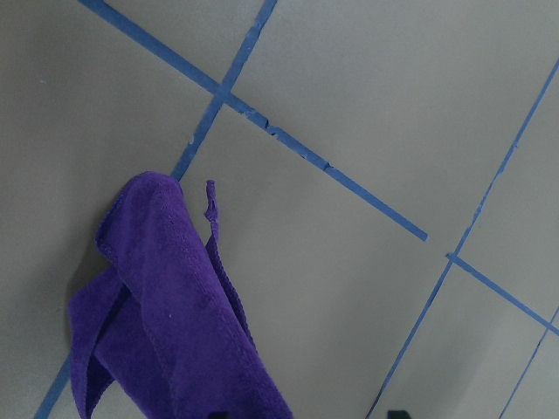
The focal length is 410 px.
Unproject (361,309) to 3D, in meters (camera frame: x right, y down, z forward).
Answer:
(0.097, 0.117, 0.488)

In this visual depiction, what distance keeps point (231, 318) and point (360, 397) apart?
1.300 feet

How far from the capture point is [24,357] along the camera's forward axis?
301 millimetres

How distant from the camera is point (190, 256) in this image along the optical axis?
25.7 centimetres

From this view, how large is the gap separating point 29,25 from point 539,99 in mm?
607

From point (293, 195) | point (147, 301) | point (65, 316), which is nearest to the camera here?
point (147, 301)

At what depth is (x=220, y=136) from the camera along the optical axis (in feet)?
1.097

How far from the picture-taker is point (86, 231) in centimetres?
30.0

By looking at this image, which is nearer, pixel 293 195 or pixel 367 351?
pixel 293 195

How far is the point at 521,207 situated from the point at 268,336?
0.448m

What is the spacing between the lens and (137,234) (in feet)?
0.947

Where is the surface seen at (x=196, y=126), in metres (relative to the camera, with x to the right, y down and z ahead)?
(-0.066, -0.068, 0.322)

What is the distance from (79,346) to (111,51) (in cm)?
21.3

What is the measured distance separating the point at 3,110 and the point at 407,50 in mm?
359

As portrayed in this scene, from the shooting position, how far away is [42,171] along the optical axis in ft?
0.902

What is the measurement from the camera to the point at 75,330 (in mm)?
299

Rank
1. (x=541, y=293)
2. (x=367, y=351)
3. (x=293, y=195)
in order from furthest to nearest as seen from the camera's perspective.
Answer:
(x=541, y=293) > (x=367, y=351) > (x=293, y=195)

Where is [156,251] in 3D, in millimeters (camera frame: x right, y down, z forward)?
(-82, 26, 269)

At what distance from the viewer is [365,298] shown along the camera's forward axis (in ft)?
1.595

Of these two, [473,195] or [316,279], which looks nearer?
[316,279]

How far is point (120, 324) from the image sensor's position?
0.298 m

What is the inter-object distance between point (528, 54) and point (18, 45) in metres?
0.566

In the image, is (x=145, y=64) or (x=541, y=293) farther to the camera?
(x=541, y=293)
